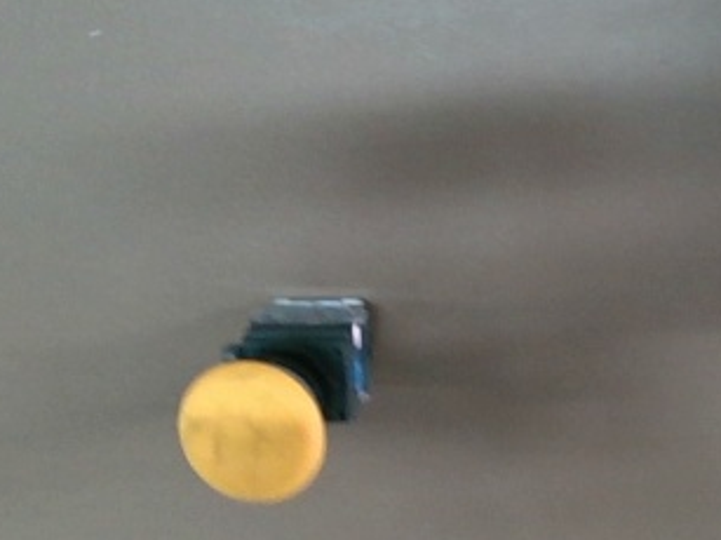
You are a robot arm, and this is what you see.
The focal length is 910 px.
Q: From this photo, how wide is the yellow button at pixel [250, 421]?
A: 3.8 cm
